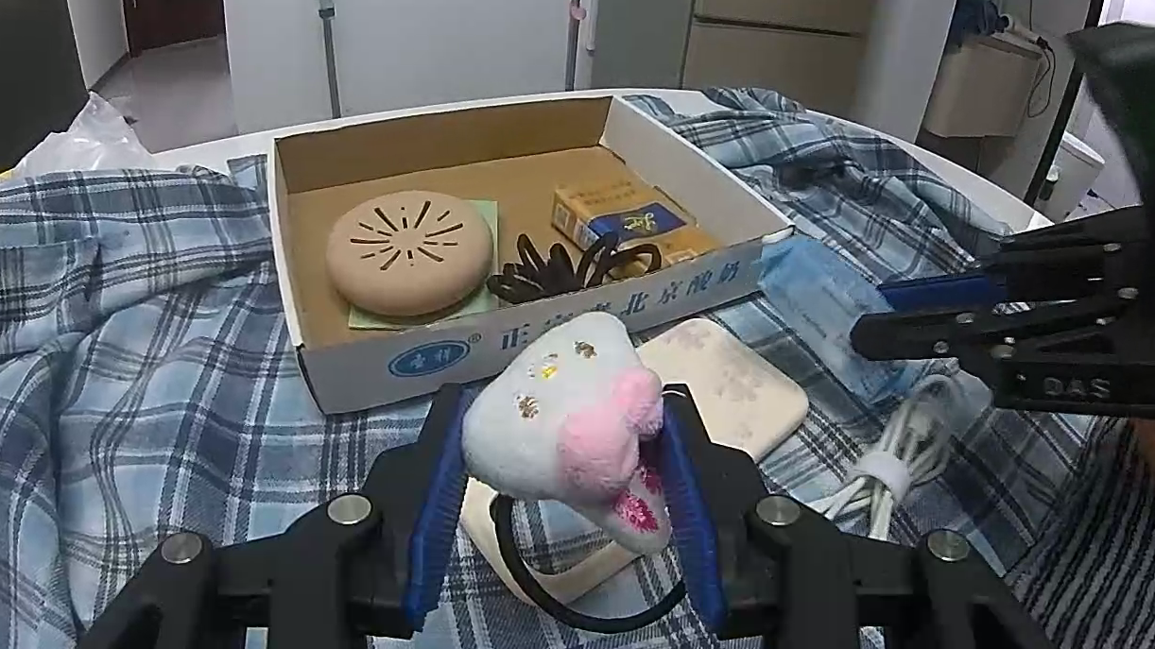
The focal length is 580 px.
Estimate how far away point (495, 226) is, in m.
0.308
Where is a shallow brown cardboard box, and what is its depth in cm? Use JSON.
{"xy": [479, 352], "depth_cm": 22.2}
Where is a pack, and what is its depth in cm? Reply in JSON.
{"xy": [811, 283], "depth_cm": 22.9}
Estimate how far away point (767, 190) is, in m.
0.400
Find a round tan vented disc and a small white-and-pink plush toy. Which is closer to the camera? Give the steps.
Round tan vented disc: pixel (408, 255), depth ~ 26.3 cm
Small white-and-pink plush toy: pixel (575, 435), depth ~ 9.9 cm
Depths: 9.9 < 26.3
Closer: small white-and-pink plush toy
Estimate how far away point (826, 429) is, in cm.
22.1
